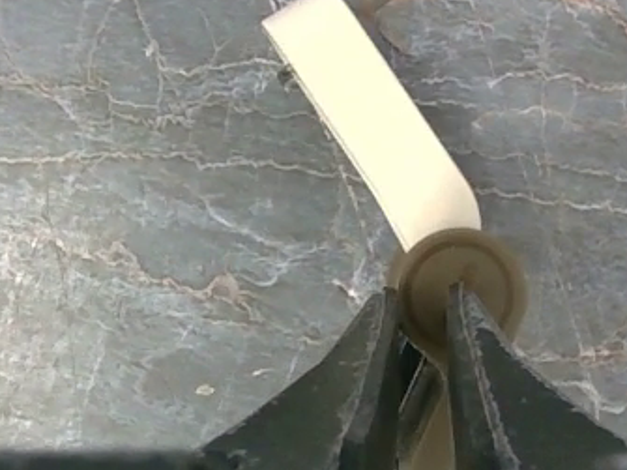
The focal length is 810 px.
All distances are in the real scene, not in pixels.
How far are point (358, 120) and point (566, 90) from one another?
0.167 feet

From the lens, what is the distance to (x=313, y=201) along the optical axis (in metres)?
0.179

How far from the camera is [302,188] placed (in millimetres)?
179

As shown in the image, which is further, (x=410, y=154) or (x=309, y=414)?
(x=410, y=154)

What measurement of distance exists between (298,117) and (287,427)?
10.3 centimetres

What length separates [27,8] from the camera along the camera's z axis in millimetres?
179

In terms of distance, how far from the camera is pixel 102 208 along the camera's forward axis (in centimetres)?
18.0

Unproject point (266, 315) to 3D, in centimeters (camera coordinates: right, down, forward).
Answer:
(-0.9, 1.7, 18.0)

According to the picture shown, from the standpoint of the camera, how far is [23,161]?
7.10 inches

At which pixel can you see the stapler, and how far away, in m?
[371, 124], 0.162 m

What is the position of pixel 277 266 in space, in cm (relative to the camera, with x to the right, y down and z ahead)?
(-0.7, 0.7, 17.9)

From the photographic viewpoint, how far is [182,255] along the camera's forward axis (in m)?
0.180

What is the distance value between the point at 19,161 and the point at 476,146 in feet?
0.320

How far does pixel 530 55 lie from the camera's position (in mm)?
176

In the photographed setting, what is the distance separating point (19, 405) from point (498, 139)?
118 mm

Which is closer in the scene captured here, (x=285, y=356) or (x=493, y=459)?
(x=493, y=459)

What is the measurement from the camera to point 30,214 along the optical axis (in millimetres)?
181
